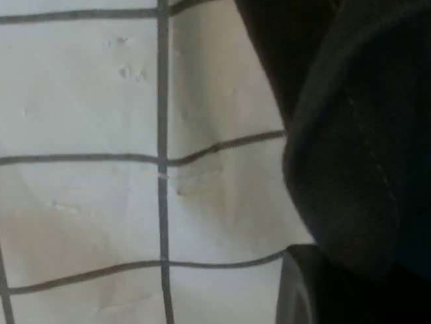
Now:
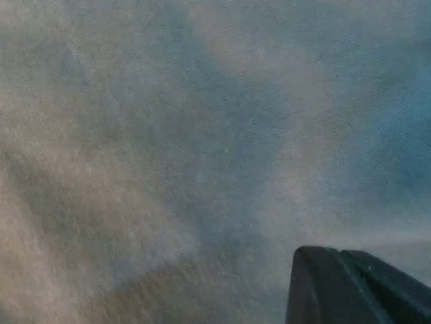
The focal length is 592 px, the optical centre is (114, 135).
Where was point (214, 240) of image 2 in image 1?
out of view
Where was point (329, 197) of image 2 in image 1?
out of view
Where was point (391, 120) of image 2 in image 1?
out of view
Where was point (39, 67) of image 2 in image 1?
out of view
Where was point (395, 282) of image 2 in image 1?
on the gripper
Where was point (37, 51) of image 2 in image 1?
out of view
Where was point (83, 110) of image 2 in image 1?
out of view
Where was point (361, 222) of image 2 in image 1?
out of view
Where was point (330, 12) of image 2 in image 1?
out of view
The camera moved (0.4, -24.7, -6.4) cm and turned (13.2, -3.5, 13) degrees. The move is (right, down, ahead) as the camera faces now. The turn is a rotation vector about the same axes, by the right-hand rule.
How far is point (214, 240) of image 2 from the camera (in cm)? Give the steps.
Match in image 1: out of view, so can't triangulate
Depth by eye ≈ 13.4 cm
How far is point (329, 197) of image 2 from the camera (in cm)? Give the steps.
Match in image 1: out of view, so can't triangulate
Depth by eye ≈ 13.4 cm
